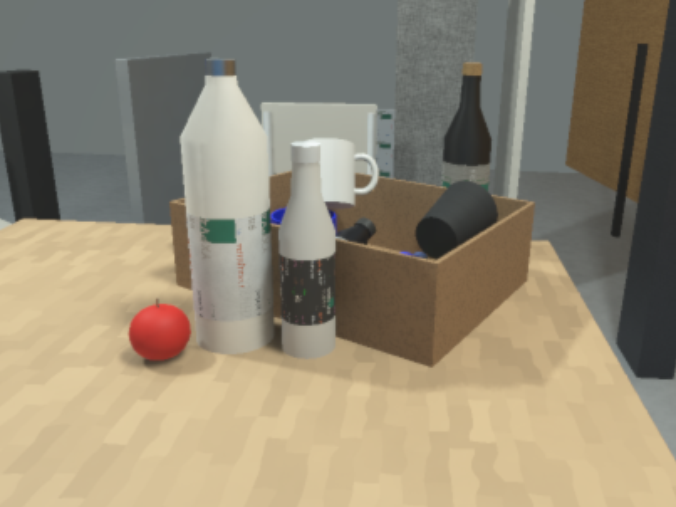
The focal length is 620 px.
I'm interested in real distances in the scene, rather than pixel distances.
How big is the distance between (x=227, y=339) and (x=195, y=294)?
61 millimetres

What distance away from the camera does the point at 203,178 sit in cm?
64.0

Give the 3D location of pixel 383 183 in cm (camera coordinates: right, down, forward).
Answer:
(7.3, -11.2, 99.2)

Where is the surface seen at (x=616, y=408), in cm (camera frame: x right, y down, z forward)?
(27.2, 15.2, 58.6)

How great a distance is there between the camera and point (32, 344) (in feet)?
2.404

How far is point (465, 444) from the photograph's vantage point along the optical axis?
0.544 metres

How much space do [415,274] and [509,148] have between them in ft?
6.580

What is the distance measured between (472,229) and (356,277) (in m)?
0.181

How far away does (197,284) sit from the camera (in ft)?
2.270

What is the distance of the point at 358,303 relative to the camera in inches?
27.70

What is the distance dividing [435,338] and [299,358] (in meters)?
0.151

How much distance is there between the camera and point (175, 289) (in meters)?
0.876

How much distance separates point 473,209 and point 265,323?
29.7cm

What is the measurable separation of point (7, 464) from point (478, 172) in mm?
698

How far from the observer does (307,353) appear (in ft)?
2.259

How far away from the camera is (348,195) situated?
0.889 meters

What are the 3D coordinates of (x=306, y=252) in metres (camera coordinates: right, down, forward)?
(-0.032, -0.001, 0.649)

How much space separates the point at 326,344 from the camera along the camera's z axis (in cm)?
69.4
